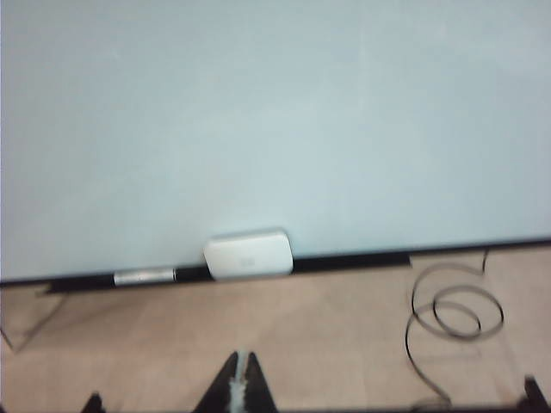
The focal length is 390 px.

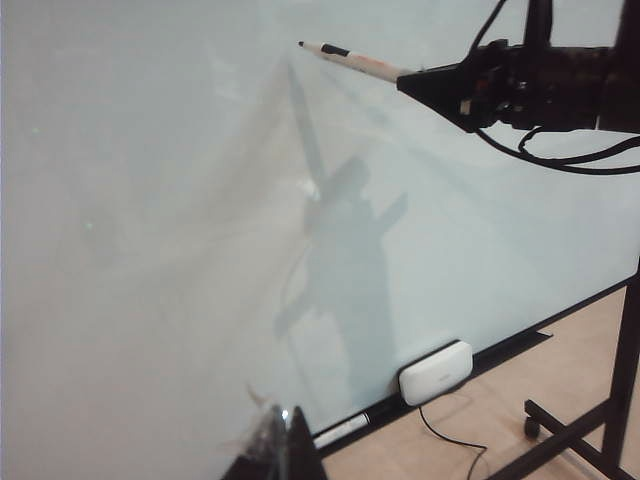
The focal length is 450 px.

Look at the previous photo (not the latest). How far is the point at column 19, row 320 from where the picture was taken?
About 1.9 metres from the camera.
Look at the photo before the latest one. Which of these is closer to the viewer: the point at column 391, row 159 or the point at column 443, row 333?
Closer: the point at column 391, row 159
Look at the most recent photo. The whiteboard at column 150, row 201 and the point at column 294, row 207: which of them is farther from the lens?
The point at column 294, row 207 lies farther out.
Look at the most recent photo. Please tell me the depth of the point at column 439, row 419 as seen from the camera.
Depth: 1.5 metres.
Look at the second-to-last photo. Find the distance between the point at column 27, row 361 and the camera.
Somewhere near 1.6 metres.
